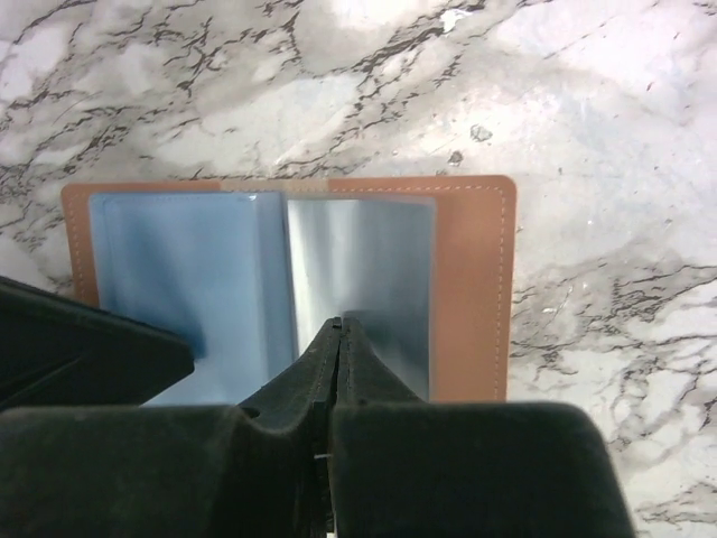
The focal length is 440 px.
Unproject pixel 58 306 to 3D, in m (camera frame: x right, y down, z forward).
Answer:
(-0.083, 0.009, 0.119)

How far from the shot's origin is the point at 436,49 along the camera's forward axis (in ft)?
0.478

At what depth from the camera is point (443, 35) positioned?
0.145 m

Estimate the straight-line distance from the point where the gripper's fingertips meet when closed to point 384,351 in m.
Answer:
0.023

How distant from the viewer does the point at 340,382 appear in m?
0.091

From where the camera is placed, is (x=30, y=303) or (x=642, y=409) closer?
(x=30, y=303)

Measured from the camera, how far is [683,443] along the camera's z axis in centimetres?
16.7

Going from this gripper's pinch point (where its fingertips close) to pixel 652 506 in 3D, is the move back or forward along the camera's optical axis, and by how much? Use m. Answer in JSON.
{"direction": "forward", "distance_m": 0.024}

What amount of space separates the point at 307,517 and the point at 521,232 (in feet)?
0.402

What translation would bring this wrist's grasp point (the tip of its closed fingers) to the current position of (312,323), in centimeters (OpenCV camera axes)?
(-1.3, -0.1, 1.4)

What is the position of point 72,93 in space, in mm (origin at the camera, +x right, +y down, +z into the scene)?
(-104, -64, 156)

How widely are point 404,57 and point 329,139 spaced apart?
3.7cm

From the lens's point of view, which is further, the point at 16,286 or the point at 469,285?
the point at 469,285

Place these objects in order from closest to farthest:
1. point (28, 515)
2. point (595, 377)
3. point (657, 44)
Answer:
point (28, 515) < point (657, 44) < point (595, 377)

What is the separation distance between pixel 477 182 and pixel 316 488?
0.393 feet

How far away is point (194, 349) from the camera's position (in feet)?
0.528

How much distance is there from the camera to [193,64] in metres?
0.152

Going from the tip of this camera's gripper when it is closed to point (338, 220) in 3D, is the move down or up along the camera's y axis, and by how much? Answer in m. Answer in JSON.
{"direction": "up", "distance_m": 0.038}

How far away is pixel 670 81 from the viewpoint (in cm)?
14.3

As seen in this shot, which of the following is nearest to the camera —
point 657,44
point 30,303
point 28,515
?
point 28,515

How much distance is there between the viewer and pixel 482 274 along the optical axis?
158 mm

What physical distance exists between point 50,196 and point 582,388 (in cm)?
21.4

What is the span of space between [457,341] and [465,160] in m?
0.065

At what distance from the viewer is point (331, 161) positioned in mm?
155

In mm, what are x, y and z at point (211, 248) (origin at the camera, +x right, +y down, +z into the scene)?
(-53, -8, 153)

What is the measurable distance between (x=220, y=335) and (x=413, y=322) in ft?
0.232

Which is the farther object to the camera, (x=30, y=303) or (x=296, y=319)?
(x=296, y=319)
